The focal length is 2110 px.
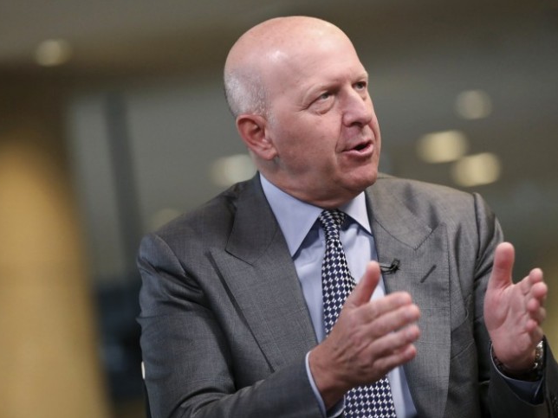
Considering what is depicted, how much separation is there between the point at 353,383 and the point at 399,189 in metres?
1.28

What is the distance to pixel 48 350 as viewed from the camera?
8830 millimetres

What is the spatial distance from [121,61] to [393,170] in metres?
1.35

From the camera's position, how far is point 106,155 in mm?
8871

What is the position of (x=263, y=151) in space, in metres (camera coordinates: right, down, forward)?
(-0.04, -0.14, 4.97)

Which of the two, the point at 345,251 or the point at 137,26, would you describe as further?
the point at 137,26

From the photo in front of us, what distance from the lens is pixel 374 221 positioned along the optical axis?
4.91 metres

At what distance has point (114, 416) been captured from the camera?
889 centimetres

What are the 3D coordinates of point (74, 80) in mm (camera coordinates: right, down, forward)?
(-867, -546, 8925)

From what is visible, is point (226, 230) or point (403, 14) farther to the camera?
point (403, 14)

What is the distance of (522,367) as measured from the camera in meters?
4.23

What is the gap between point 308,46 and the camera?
475cm

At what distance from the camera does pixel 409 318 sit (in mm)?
3716

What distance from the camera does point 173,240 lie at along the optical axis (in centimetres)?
488

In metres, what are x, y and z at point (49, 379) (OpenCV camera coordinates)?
(-0.96, 0.72, 8.85)

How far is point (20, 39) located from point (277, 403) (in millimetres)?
4905

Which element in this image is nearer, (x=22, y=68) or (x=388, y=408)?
(x=388, y=408)

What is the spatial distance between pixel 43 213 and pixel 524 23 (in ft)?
7.35

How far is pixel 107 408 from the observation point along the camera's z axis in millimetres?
8886

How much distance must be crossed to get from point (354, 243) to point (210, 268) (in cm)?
36

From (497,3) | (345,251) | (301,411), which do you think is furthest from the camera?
(497,3)

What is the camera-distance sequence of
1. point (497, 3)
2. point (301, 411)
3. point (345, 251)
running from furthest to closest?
point (497, 3) > point (345, 251) > point (301, 411)

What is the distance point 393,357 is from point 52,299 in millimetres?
5163
